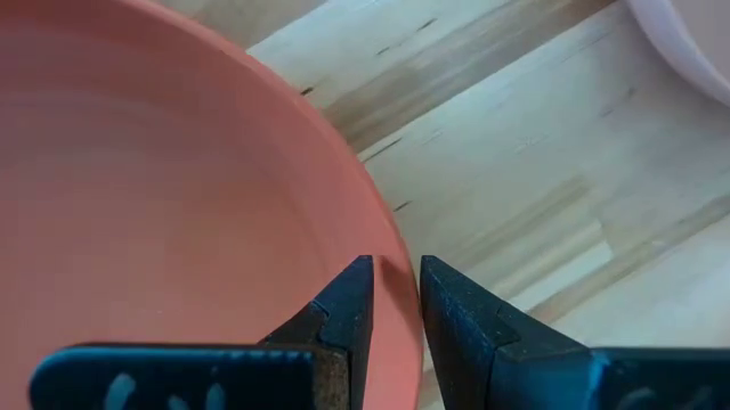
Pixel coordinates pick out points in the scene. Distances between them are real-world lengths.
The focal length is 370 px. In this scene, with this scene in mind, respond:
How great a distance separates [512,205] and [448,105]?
0.144 ft

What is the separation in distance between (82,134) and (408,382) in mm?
123

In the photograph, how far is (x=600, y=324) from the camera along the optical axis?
154 millimetres

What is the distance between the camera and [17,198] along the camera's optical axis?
0.367 feet

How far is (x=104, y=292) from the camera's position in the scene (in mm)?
125

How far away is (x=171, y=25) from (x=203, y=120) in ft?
0.093

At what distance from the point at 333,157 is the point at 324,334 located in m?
0.051

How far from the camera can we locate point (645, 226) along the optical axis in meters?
0.145

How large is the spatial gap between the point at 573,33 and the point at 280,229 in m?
0.118

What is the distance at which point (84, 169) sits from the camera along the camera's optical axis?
112 mm

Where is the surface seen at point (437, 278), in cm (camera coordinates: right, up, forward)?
(1.7, -1.7, 8.8)

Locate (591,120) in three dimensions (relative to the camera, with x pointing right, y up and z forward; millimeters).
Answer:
(80, 31, 131)

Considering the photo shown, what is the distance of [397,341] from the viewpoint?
111 mm

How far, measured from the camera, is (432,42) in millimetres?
117

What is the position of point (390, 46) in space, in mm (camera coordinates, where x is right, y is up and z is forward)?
(7, 51, 115)

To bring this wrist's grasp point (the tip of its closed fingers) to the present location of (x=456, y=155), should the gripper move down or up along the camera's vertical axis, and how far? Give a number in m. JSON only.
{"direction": "up", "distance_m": 0.037}

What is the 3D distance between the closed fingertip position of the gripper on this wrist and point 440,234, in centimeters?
3.0

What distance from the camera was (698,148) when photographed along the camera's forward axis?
0.458 ft

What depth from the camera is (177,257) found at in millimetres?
124

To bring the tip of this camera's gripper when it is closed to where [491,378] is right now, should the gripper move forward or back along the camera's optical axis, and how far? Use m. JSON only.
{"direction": "back", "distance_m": 0.049}

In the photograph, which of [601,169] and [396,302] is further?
[601,169]

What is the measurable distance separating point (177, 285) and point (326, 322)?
0.280 ft

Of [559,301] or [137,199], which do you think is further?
[559,301]

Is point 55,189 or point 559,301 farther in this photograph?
point 559,301

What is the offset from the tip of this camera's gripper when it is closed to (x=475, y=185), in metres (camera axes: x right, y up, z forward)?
(0.028, 0.027, 0.021)
